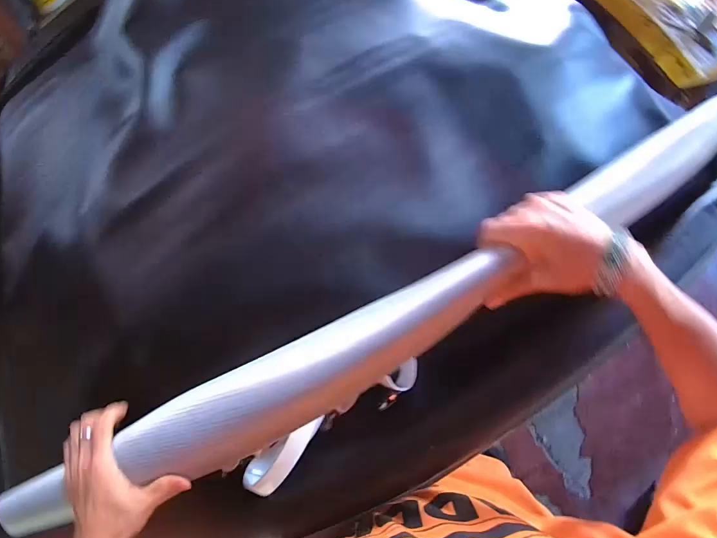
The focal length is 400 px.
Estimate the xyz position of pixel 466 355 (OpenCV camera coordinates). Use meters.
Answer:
(0.121, 0.097, 0.426)

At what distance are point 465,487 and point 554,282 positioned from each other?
29.7cm

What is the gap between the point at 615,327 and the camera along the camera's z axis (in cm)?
37.7

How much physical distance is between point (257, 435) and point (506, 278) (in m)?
0.269

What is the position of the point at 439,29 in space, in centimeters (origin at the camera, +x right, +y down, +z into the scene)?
(10.4, -31.7, 44.6)

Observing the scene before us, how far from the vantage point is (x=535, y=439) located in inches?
50.45

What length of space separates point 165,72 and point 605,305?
646mm

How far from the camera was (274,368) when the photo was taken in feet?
1.070

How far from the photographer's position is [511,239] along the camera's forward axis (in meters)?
0.338

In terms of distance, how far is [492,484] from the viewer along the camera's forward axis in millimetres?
456

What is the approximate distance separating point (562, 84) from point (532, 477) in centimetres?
134.4

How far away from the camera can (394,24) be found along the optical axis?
0.454 metres

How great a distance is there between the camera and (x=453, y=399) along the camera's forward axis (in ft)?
1.367

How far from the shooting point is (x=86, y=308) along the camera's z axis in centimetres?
35.8

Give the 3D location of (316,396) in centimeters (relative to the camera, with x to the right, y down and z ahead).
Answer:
(-3.6, 10.8, 32.5)

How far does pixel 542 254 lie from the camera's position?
31.9cm
